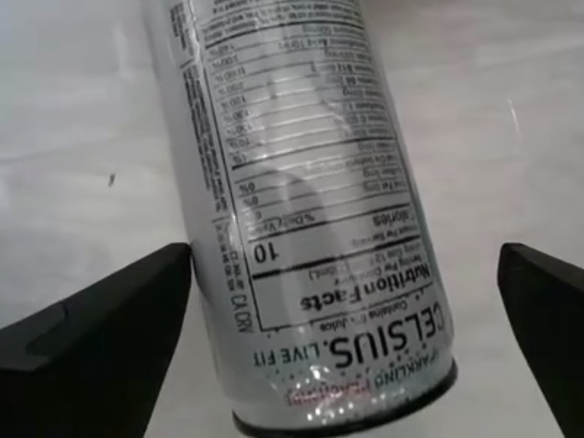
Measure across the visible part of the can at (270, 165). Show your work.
Actual span ≈ 4.8 cm
Opposite edges: (179, 185), (400, 138)
Apparent span = √((400 - 179)² + (185 - 138)²) = 226 px
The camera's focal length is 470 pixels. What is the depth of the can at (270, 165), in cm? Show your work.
Distance = focal length × actual span / apparent span = 470 × 4.8 / 226 = 10.0 cm
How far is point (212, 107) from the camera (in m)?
0.093
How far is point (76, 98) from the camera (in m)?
0.145
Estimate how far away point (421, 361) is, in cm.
8.9
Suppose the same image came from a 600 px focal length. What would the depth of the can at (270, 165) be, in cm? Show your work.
Distance = focal length × actual span / apparent span = 600 × 4.8 / 226 = 12.7 cm
